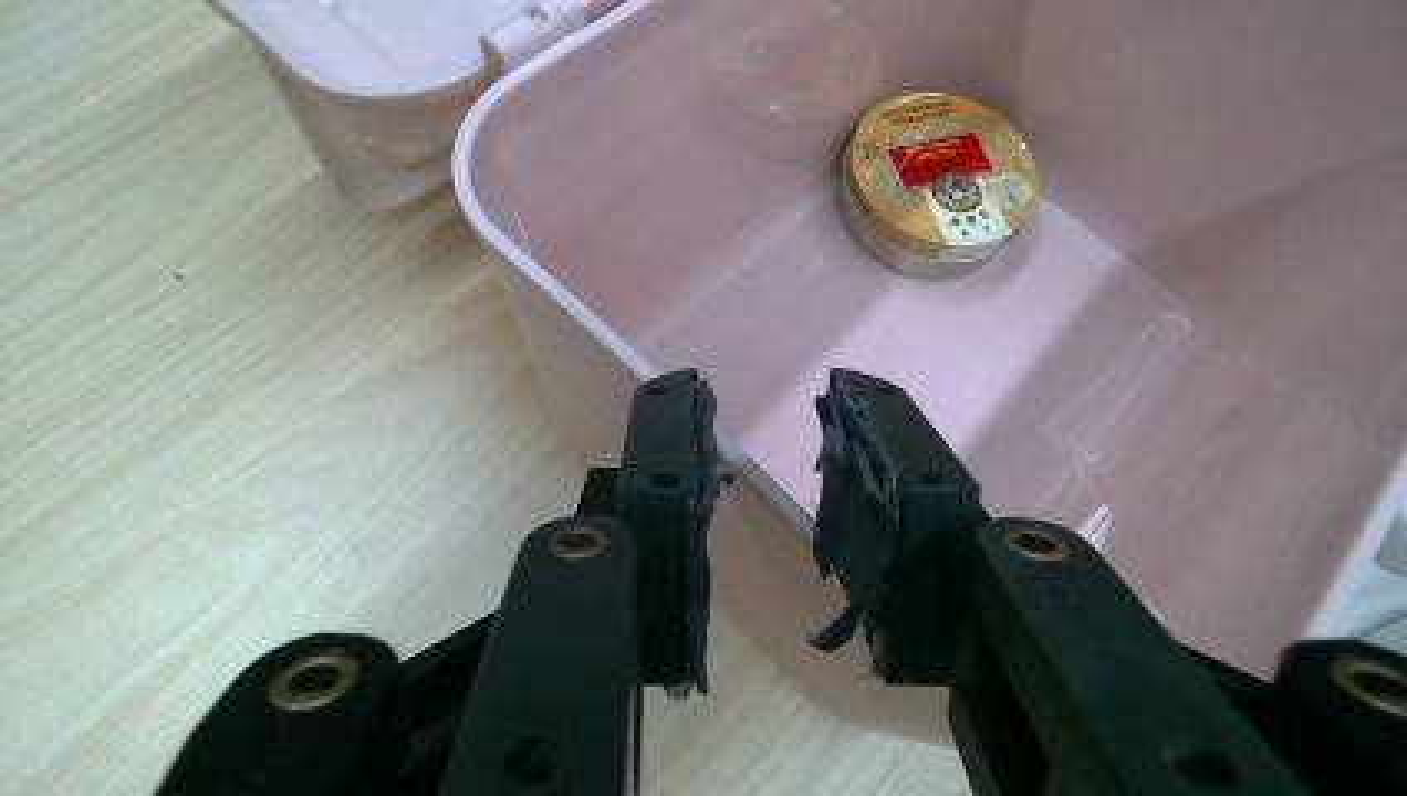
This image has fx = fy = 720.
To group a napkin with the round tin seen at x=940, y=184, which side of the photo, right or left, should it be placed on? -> right
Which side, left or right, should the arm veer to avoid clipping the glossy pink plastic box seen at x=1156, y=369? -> left
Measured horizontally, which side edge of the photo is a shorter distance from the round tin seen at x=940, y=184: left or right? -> right
